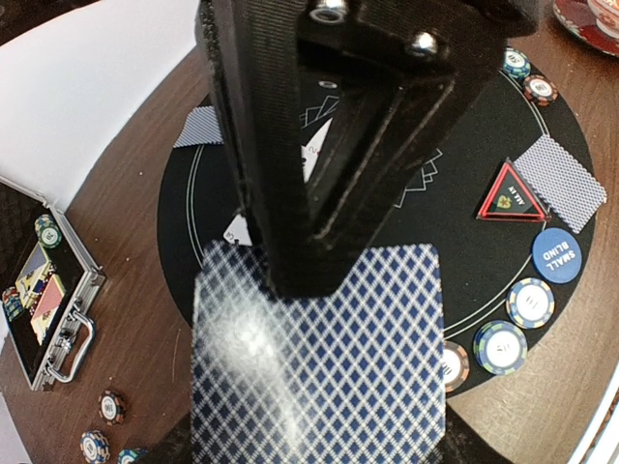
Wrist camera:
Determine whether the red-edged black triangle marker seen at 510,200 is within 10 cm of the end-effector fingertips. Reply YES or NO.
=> NO
